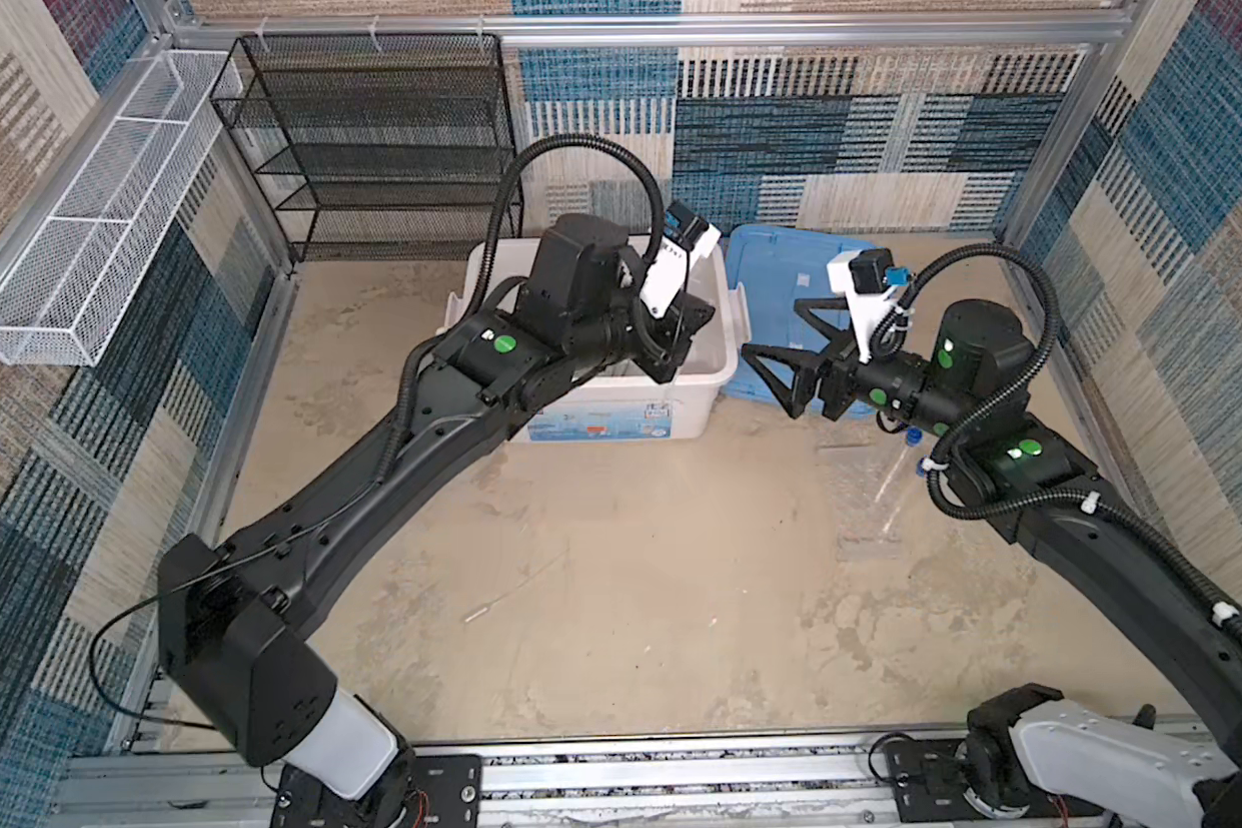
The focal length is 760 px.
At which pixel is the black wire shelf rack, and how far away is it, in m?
(353, 141), 1.117 m
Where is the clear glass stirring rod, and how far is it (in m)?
(483, 610), 0.861 m
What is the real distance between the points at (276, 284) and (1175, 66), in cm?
130.5
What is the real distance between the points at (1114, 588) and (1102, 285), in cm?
69.6
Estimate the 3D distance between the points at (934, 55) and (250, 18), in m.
0.90
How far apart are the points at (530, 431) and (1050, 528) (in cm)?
59.3
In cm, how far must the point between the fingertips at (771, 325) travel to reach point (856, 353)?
10.5
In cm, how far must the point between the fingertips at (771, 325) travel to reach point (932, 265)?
16.9
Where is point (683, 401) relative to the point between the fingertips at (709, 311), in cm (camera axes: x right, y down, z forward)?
-1.1, 10.7, 17.4
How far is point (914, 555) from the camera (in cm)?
90.0
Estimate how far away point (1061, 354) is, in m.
1.15
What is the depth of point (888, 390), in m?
0.65
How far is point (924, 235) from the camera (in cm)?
129.1
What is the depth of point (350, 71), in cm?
103.3
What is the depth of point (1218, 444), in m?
0.85
